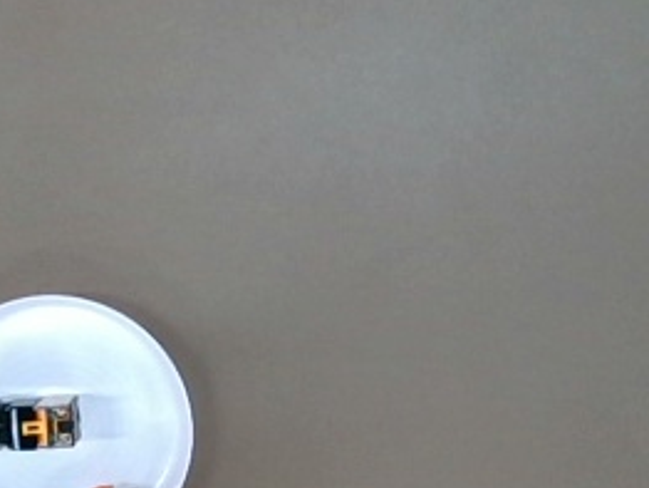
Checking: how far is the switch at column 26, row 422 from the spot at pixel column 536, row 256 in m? 0.350 m
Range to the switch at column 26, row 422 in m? 0.590 m
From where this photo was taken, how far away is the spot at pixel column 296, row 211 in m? 0.639 m
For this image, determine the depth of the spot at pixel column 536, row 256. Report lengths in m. 0.658 m
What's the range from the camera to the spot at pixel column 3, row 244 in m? 0.618 m
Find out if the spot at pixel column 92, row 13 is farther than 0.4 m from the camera yes
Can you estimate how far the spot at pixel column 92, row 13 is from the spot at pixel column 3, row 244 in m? 0.159 m
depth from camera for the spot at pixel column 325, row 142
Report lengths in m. 0.639 m
